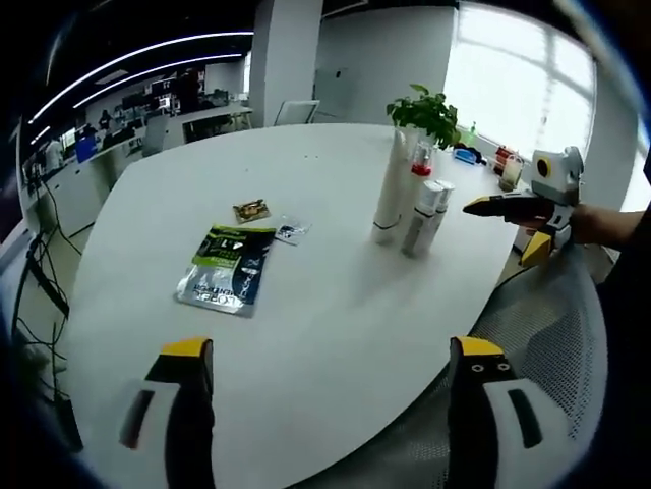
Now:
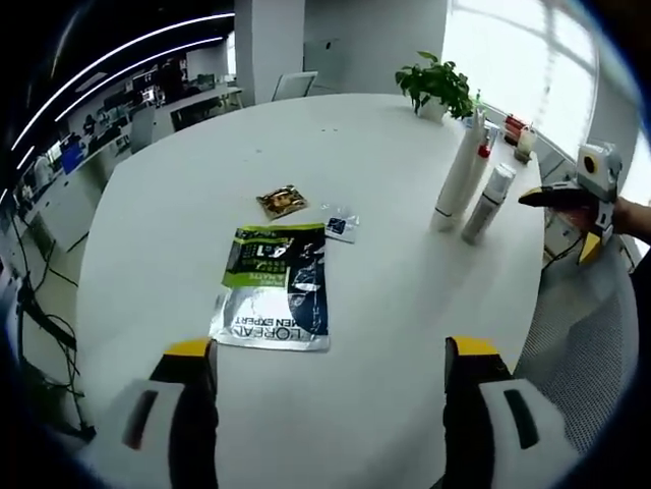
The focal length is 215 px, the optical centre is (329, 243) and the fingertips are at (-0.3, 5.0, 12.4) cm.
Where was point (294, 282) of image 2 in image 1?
[241, 266]
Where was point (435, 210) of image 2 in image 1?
[374, 224]
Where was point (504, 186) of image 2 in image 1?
[435, 200]
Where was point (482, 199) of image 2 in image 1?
[414, 212]
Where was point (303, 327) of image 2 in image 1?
[237, 297]
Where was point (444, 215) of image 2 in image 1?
[380, 228]
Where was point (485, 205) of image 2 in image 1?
[417, 218]
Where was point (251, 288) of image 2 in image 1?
[210, 267]
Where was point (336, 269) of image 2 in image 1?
[277, 263]
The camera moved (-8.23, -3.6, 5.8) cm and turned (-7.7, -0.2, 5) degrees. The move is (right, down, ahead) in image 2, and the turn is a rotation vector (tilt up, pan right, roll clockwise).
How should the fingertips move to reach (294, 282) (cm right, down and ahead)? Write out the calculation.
Match in image 1: (241, 266)
Lens distortion: too large to triangulate
Depth by eye ~ 22.4 cm
Right of the camera ~ -3.8 cm
Down from the camera ~ 4.2 cm
From the fingertips = (right, down, depth) - fingertips = (-3.8, 4.2, 22.4) - (-0.3, 5.0, 12.4) = (-3.5, -0.8, 10.0) cm
If I closed now, would that point be between the fingertips? no
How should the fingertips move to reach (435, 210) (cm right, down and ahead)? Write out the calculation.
Match in image 1: (374, 224)
Lens distortion: too large to triangulate
Depth by eye ~ 27.5 cm
Right of the camera ~ 15.0 cm
Down from the camera ~ -4.6 cm
From the fingertips = (right, down, depth) - fingertips = (15.0, -4.6, 27.5) - (-0.3, 5.0, 12.4) = (15.3, -9.6, 15.1) cm
If I closed now, would that point be between the fingertips? no
